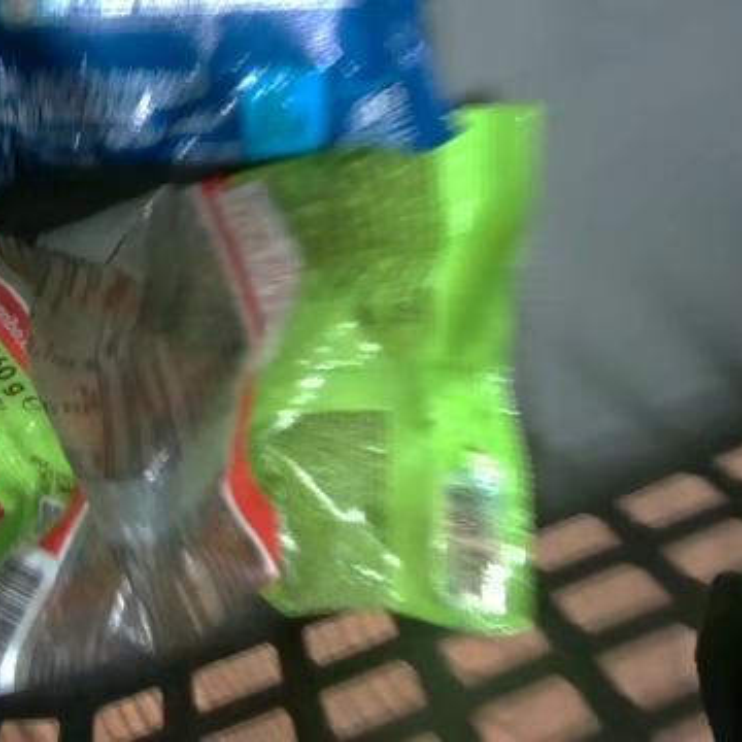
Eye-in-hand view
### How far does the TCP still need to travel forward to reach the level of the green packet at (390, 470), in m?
Approx. 0.08 metres.

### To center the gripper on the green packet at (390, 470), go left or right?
Right.

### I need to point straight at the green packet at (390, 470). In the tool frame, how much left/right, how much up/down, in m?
Right by 0.02 metres; down by 0.03 metres.

